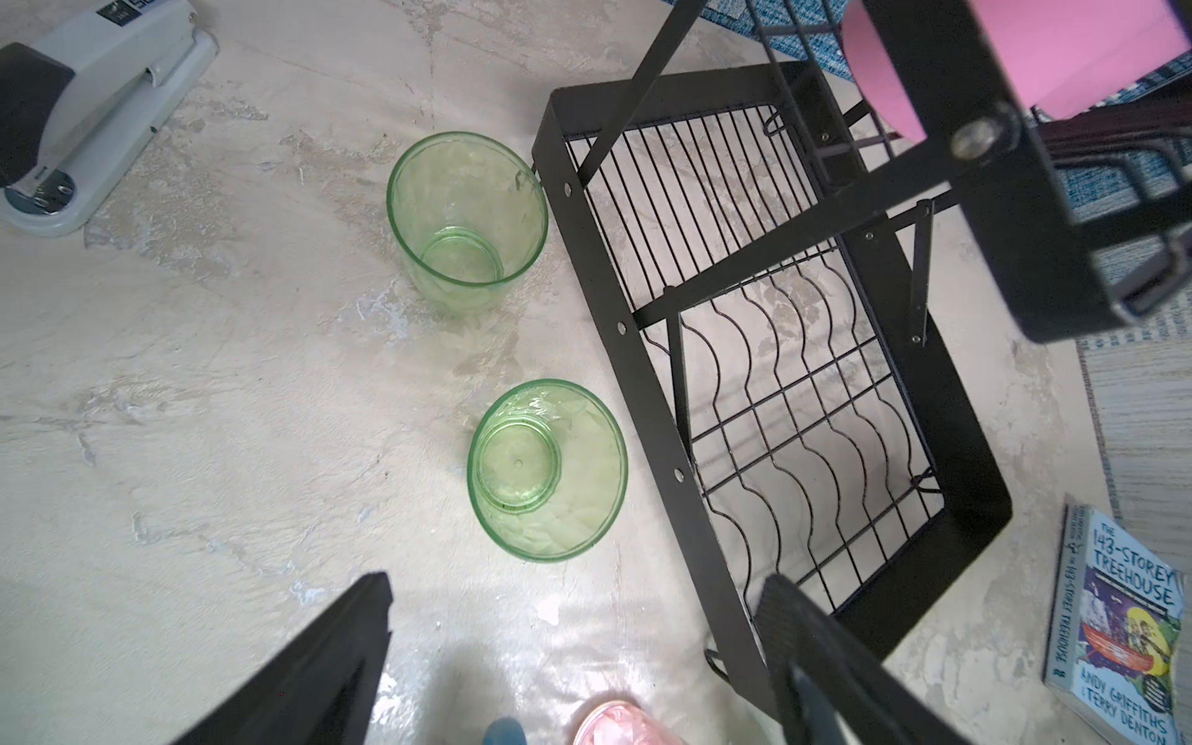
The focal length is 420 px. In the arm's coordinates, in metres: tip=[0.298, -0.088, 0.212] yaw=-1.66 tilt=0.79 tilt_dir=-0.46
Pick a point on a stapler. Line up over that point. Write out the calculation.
Stapler: at (101, 79)
Where the gripper would land: (498, 538)
Offset right in the image ≈ -0.211 m
Offset up in the image ≈ 0.219 m
Image right, in the arm's axes = (cos(yaw), sin(yaw)) = (cos(-1.66), sin(-1.66)) = (-0.089, -0.996)
Image up, in the arm's axes = (-sin(yaw), cos(yaw)) = (0.996, -0.089)
Move = offset right · image right + offset up · image up = -0.211 · (-0.089, -0.996) + 0.219 · (0.996, -0.089) = (0.237, 0.191) m
Target = tip + move = (0.298, -0.088) + (0.237, 0.191) = (0.535, 0.103) m
Length of the move = √(0.237² + 0.191²) = 0.304 m
Lined up before the move (within 0.02 m)? 0.304 ≥ 0.02, so no
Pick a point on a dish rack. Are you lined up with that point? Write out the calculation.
Dish rack: at (726, 190)
Where the gripper would land: (498, 538)
Offset right in the image ≈ 0.214 m
Offset up in the image ≈ 0.268 m
Image right, in the arm's axes = (cos(yaw), sin(yaw)) = (cos(-1.66), sin(-1.66)) = (-0.089, -0.996)
Image up, in the arm's axes = (-sin(yaw), cos(yaw)) = (0.996, -0.089)
Move = offset right · image right + offset up · image up = 0.214 · (-0.089, -0.996) + 0.268 · (0.996, -0.089) = (0.248, -0.237) m
Target = tip + move = (0.298, -0.088) + (0.248, -0.237) = (0.546, -0.325) m
Length of the move = √(0.248² + (-0.237)²) = 0.343 m
Lined up (within 0.02 m)? 0.343 ≥ 0.02, so no
